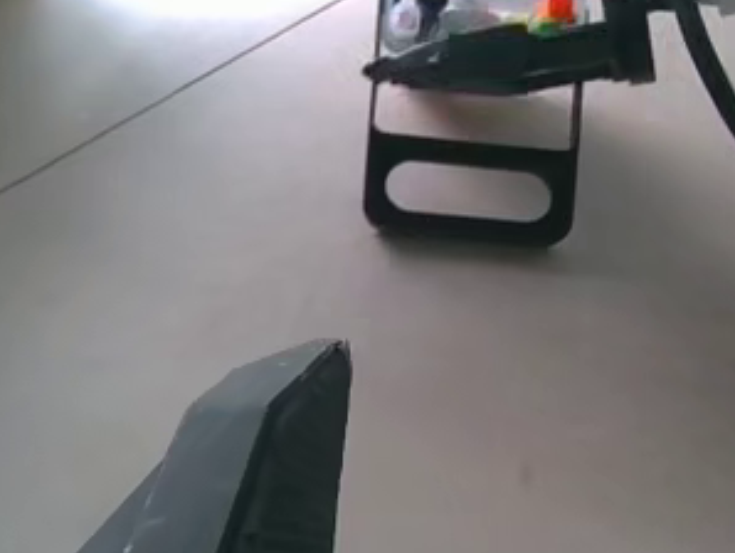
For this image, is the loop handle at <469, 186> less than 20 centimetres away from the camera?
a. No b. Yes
a. No
